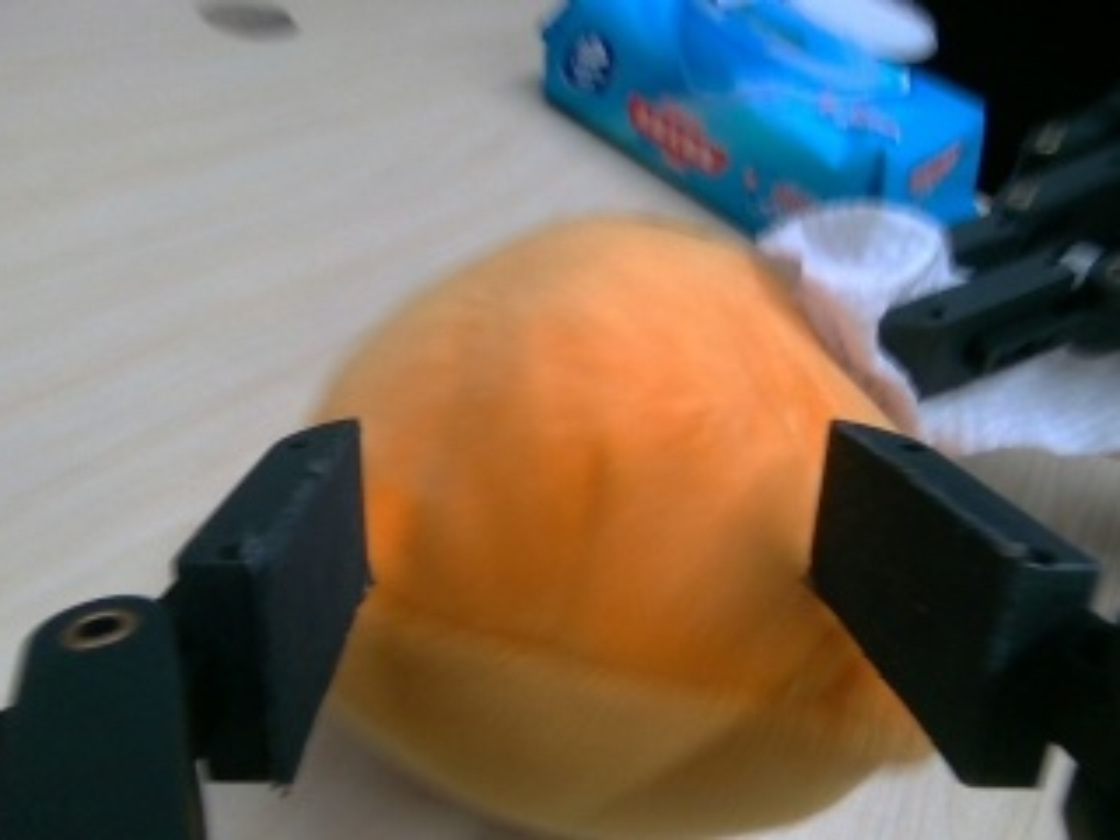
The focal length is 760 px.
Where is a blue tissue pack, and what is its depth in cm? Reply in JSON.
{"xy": [778, 124], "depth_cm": 32.4}
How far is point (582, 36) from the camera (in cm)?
37.5
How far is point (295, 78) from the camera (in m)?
0.370
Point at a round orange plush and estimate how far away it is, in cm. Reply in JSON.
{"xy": [603, 670], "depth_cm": 12.4}
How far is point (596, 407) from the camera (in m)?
0.140
